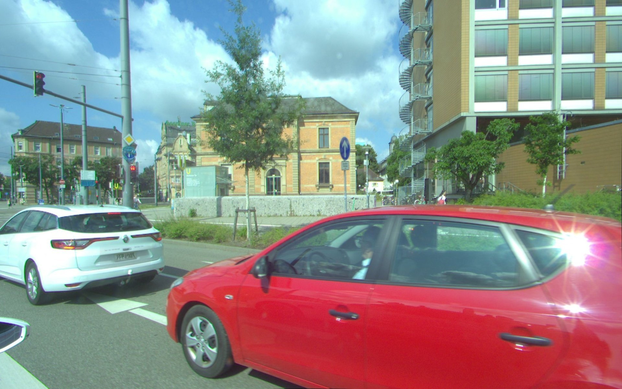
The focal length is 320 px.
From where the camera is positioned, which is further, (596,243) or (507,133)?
(507,133)

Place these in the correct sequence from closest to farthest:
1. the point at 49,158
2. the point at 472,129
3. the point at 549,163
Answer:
the point at 549,163 → the point at 472,129 → the point at 49,158

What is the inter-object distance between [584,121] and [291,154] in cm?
2889

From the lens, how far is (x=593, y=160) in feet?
61.7

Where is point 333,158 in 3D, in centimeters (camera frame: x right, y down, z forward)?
(274, -500, 3901)

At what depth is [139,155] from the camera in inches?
612

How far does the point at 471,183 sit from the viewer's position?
25063mm

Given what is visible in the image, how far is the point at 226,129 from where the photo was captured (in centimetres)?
1049

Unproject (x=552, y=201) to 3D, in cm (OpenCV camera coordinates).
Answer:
(1007, 3, 1330)

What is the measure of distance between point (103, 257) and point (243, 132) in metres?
6.67

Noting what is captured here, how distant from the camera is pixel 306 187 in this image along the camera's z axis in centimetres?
3933

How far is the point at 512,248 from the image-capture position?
2.64 m

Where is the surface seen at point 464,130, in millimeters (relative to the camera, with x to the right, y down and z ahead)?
(12874, -5676, 26687)

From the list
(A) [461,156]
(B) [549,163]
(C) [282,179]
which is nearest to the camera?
(B) [549,163]

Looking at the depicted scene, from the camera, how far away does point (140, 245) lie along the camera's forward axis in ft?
17.0

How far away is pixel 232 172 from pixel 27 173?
220 feet

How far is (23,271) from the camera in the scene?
16.2 ft

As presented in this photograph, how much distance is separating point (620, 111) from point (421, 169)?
16542 millimetres

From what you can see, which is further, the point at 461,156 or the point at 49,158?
the point at 49,158

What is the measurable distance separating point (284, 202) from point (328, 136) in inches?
977

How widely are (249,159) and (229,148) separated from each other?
2.58 feet

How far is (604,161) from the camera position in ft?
59.5

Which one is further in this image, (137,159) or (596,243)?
(137,159)
